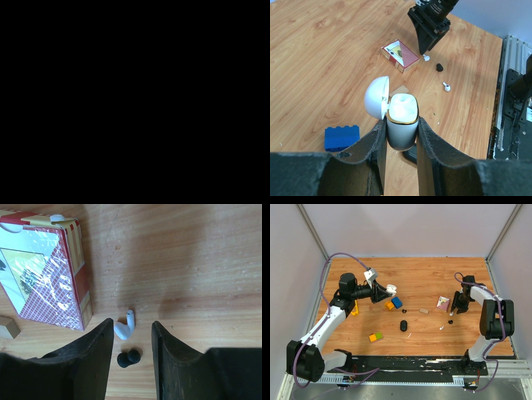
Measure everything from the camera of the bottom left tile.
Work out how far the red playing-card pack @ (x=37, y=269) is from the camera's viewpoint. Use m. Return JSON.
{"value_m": 0.123}

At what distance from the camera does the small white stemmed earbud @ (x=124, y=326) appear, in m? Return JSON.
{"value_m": 0.166}

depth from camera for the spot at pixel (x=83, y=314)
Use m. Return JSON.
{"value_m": 0.149}

